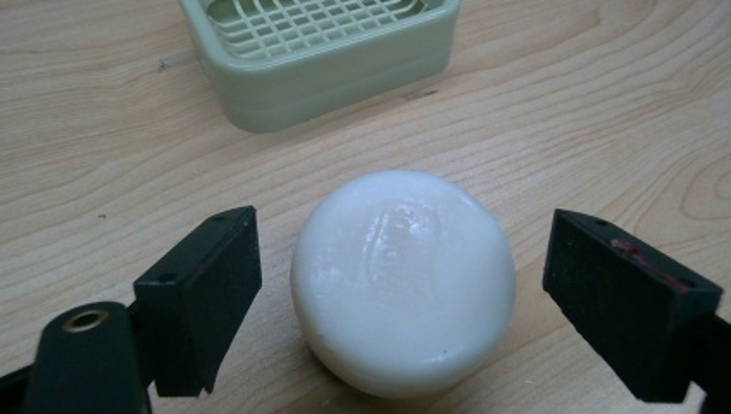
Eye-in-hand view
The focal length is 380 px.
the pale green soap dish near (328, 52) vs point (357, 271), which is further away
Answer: the pale green soap dish near (328, 52)
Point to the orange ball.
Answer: not visible
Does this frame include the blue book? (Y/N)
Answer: N
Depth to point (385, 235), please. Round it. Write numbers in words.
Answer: four inches
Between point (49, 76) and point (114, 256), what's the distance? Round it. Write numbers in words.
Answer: four inches
